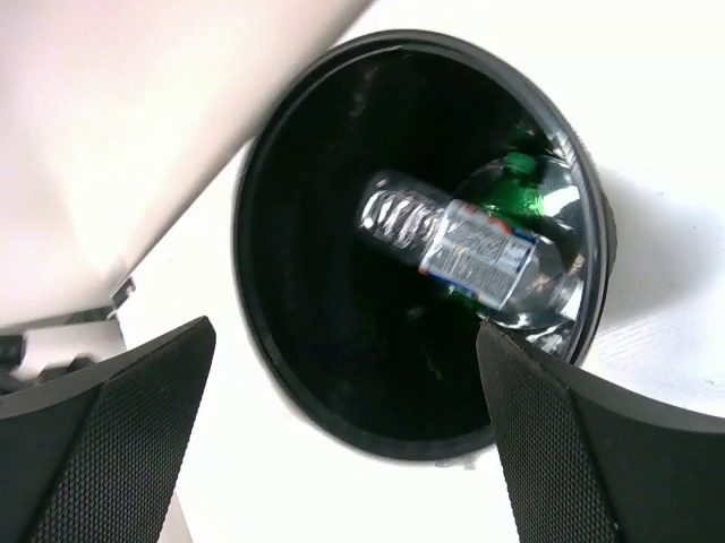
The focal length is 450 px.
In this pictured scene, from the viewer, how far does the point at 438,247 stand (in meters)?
0.346

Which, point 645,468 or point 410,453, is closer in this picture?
point 645,468

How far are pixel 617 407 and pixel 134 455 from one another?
10.1 centimetres

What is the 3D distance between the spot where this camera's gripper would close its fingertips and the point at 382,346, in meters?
0.232

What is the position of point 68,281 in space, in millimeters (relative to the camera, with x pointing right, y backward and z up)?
(-577, -861, -5)

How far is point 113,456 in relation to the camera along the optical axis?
9.1 centimetres

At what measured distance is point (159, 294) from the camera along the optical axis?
0.897m

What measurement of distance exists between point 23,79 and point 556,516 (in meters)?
0.573

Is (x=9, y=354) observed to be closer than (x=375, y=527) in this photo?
Yes

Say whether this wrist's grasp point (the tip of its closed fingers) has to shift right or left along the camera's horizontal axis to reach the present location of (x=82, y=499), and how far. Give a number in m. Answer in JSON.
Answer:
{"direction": "left", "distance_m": 0.046}

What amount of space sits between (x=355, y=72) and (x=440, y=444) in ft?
0.727

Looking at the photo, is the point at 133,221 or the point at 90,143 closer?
the point at 90,143

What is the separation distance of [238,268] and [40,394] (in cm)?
23.6

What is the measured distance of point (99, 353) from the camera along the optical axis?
102.1cm

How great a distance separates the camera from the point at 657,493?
0.060m

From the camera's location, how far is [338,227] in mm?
373

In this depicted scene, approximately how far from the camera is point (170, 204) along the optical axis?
30.60 inches

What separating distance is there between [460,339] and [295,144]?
0.234m

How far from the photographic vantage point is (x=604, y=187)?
415mm

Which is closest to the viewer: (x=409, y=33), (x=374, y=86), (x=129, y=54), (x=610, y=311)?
(x=409, y=33)

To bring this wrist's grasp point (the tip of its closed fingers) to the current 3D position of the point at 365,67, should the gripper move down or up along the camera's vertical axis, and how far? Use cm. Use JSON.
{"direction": "up", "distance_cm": 14.3}

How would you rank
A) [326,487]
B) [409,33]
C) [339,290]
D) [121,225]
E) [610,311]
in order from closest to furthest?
[409,33] → [339,290] → [610,311] → [326,487] → [121,225]

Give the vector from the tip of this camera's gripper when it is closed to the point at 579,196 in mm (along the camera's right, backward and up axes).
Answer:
(100, -41, 52)

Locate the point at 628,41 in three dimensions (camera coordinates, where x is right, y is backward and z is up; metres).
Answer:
(0.237, -0.392, 0.212)

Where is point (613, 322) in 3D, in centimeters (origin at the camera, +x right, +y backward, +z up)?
(23.8, -41.8, -4.2)

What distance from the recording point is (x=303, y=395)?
29.5 centimetres

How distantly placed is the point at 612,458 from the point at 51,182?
2.336ft
